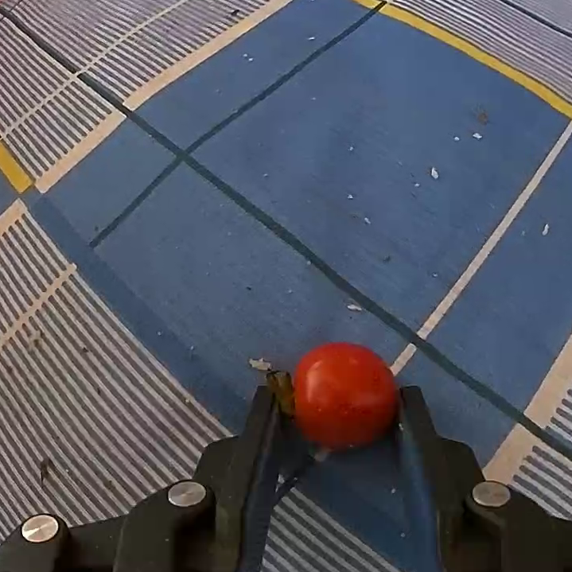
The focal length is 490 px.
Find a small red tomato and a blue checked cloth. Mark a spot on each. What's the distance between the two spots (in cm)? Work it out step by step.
Small red tomato: pixel (345, 394), depth: about 10.9 cm
Blue checked cloth: pixel (427, 130), depth: about 16.2 cm
Gap in the image plane: about 8.2 cm
Depth gap = 16.2 - 10.9 = 5.3 cm
Distance = sqrt(gap in the image plane^2 + depth gap^2) = sqrt(8.2^2 + 5.3^2) = 9.8 cm
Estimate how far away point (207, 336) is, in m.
0.132
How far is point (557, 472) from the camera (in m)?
0.115
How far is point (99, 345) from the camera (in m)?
0.129
